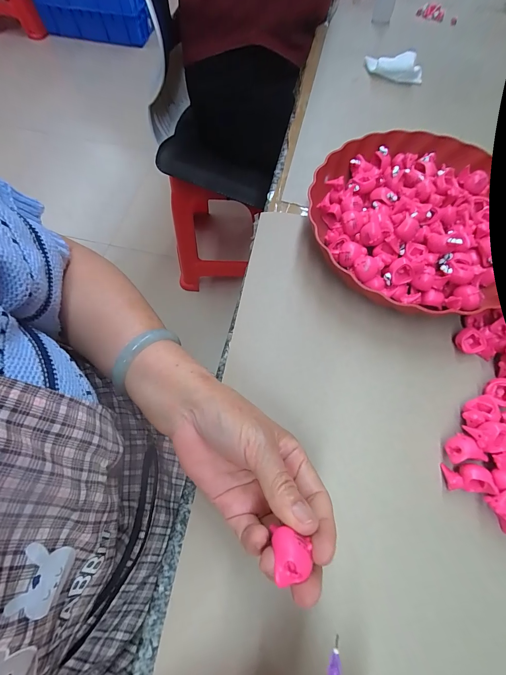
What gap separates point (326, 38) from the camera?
54.1 cm

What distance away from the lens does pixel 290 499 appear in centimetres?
17.6

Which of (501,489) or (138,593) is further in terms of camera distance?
(138,593)

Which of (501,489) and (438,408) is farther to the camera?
(438,408)

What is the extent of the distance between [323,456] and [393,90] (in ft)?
1.984

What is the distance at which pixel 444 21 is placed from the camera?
1.957 ft

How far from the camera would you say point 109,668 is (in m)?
0.277

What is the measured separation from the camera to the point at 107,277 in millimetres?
274

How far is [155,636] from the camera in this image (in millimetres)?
218

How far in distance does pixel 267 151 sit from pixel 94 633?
2.874 feet

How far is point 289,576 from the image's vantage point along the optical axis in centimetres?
15.5

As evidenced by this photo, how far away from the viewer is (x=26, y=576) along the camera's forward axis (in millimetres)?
157

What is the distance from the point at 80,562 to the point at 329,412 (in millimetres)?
214

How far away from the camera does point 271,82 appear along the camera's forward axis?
2.094 ft

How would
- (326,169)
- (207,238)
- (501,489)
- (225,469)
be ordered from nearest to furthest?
(225,469) < (501,489) < (326,169) < (207,238)

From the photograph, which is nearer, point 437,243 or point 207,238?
point 437,243

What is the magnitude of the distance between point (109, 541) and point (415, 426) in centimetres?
26.5

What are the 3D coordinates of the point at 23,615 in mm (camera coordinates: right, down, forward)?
(-118, 142, 154)

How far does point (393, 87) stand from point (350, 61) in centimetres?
11.3

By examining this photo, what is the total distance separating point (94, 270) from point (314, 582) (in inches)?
11.48

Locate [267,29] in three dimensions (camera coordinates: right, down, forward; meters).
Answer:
(0.027, -0.566, 0.550)

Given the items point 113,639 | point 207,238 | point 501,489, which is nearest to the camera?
point 501,489

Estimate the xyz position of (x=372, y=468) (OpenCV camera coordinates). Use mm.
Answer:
(103, 113, 258)
